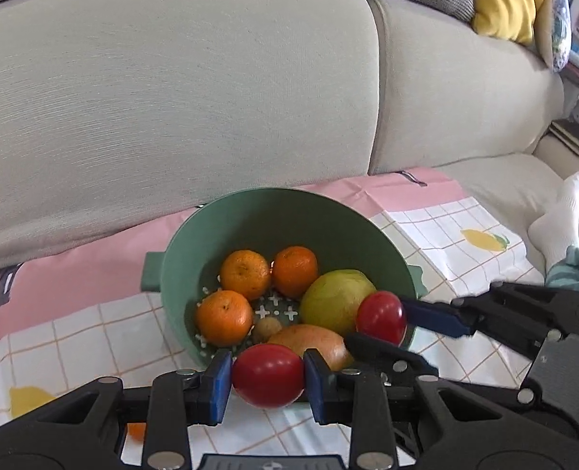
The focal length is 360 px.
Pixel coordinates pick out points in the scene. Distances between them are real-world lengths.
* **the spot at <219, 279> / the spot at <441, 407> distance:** 0.273 metres
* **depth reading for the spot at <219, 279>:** 0.327 metres
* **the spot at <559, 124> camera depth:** 0.918 metres
